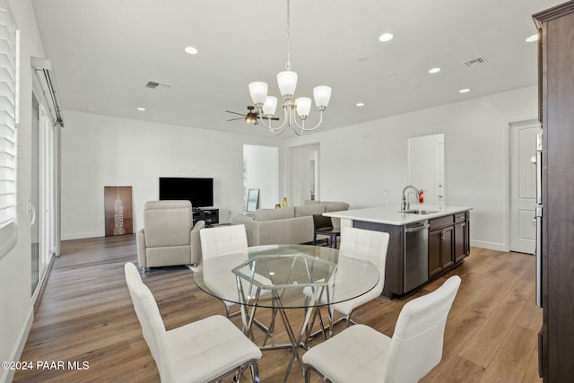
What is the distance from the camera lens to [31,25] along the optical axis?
2471mm

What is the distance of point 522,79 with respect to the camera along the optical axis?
4180 mm

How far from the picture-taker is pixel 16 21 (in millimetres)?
1886

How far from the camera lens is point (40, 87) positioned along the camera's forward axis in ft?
10.1

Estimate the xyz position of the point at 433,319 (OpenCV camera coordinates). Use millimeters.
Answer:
(547, 478, 1012)

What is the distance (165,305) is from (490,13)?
4264 mm

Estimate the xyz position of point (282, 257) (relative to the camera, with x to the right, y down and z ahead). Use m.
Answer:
(-0.04, 0.55, 2.27)

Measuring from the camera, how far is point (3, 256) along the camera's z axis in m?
1.55

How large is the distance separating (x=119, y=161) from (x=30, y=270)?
4.60 meters

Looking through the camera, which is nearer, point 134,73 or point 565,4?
point 565,4

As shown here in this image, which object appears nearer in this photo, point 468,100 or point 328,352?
point 328,352

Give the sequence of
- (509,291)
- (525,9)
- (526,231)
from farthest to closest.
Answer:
(526,231)
(509,291)
(525,9)

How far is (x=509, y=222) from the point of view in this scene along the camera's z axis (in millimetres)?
4836

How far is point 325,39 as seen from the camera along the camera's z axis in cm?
298

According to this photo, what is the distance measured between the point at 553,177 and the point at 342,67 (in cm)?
291

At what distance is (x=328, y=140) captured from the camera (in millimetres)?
7977

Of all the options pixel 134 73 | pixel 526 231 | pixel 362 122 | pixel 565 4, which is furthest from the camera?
pixel 362 122

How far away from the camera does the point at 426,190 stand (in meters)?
6.87

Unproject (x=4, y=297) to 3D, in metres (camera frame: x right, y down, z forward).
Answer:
(-1.71, 0.64, 1.64)

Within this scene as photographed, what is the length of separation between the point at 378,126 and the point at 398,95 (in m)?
1.79

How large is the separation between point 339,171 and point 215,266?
20.0 feet

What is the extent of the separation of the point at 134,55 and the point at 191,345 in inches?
137

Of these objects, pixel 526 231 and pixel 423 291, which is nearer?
pixel 423 291
